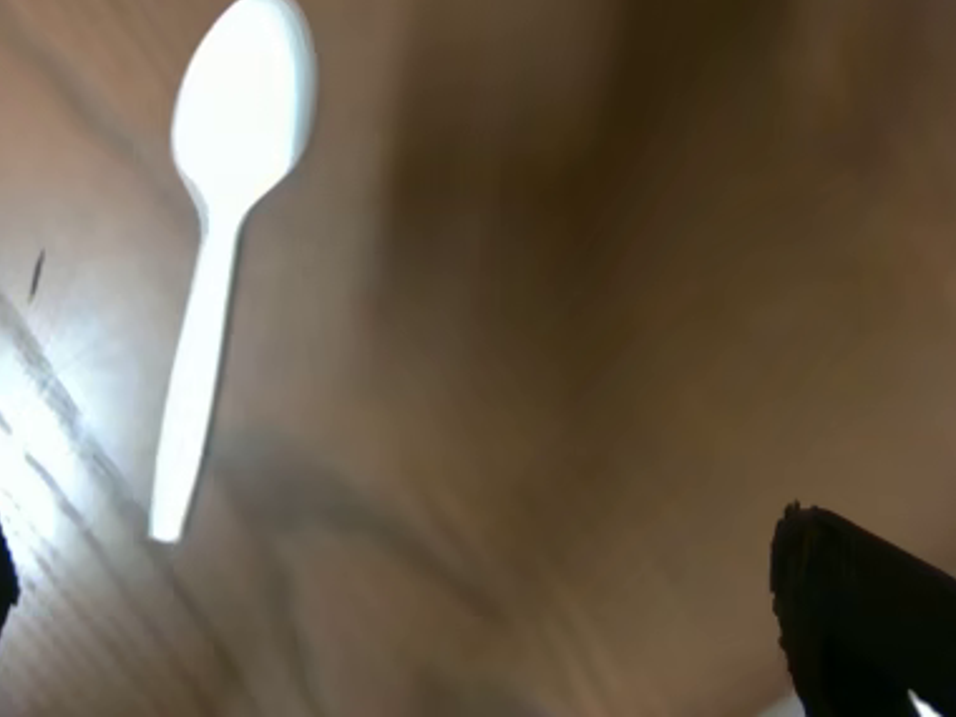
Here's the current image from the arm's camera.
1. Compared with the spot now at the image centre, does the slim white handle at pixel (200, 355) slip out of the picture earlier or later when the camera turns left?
later
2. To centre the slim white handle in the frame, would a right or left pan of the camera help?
left
